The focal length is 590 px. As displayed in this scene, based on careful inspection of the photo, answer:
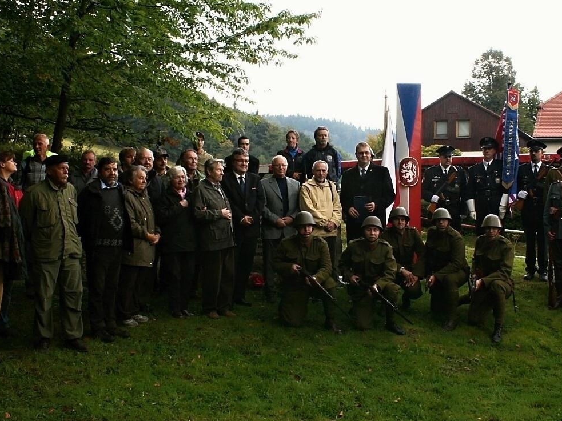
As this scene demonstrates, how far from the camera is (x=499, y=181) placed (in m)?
9.77

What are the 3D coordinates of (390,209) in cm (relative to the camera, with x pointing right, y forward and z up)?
(183, 974, 2)

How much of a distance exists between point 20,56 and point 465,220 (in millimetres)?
13539

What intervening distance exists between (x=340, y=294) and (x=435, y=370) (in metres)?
2.59

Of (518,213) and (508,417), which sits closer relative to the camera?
(508,417)

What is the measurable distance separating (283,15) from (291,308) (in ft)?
17.3

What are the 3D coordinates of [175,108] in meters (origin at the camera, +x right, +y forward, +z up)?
(-1.89, 10.71, 1.83)

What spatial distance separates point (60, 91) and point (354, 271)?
18.5ft

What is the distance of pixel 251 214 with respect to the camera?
850 centimetres

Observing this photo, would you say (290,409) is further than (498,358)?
No

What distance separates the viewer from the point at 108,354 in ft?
21.8

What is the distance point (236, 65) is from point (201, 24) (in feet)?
3.03

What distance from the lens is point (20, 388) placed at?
226 inches

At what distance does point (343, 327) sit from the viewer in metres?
8.03

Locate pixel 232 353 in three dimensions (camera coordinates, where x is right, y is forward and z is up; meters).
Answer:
(-0.57, 7.03, -1.71)

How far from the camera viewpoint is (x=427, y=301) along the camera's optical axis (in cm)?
915

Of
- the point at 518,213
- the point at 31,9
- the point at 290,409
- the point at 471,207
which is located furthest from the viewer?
the point at 518,213

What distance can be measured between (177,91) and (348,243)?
3857mm

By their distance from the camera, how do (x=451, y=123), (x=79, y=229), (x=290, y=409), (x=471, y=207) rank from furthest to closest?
(x=451, y=123)
(x=471, y=207)
(x=79, y=229)
(x=290, y=409)

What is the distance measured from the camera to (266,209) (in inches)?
342

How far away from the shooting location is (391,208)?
9777mm

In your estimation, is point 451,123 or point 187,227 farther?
point 451,123

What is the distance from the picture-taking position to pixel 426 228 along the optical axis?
1788cm
